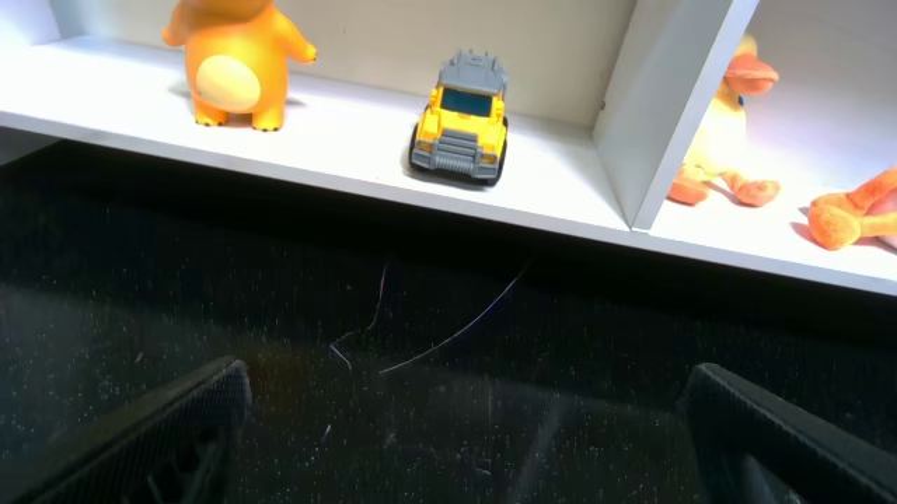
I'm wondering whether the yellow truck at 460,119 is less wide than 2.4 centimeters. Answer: No.
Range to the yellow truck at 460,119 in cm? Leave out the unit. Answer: 28.5
